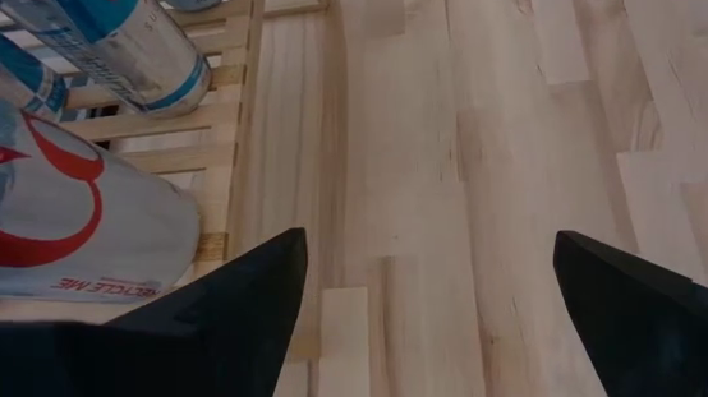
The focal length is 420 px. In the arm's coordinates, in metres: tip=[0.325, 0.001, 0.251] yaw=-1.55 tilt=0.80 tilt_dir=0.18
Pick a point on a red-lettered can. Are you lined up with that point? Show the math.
Red-lettered can: at (96, 224)
Spot straight below the gripper: (467, 336)
Gap right in the picture ≈ -0.126 m
Gap up in the picture ≈ 0.020 m
Picture right, in the arm's axes = (cos(yaw), sin(yaw)) = (cos(-1.55), sin(-1.55)) = (0.021, -1.000)
Picture up, in the arm's axes = (-sin(yaw), cos(yaw)) = (1.000, 0.021)
Move = gap right · picture right + gap up · picture up = -0.126 · (0.021, -1.000) + 0.020 · (1.000, 0.021) = (0.017, 0.126) m
Goal = tip + move = (0.325, 0.001) + (0.017, 0.126) = (0.342, 0.127) m
Length of the move = √(0.017² + 0.126²) = 0.127 m
Lined up (within 0.02 m)? 0.127 ≥ 0.02, so no
